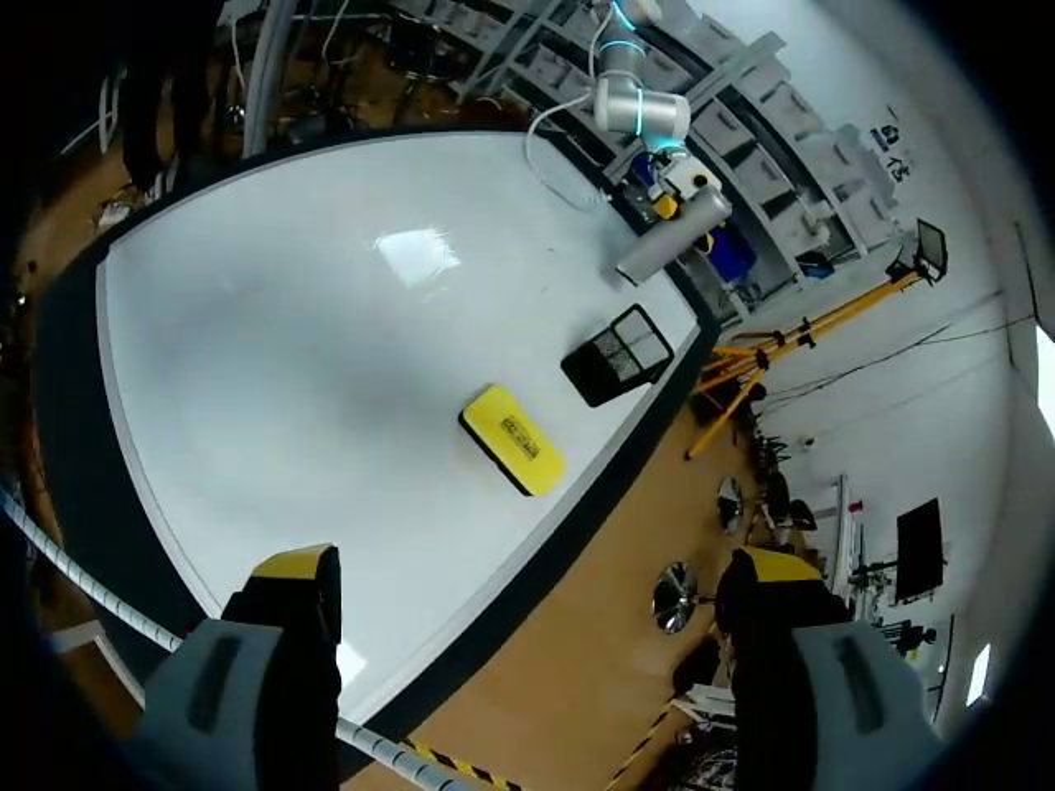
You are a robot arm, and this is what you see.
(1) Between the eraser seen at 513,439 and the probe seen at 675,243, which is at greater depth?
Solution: The probe.
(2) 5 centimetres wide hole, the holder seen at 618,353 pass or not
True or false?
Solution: False.
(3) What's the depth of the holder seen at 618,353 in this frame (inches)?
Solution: 14.1 inches.
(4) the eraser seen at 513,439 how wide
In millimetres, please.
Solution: 53 millimetres.
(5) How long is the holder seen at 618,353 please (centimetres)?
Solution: 12.3 centimetres.
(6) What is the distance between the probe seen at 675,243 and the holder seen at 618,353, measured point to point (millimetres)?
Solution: 187 millimetres.
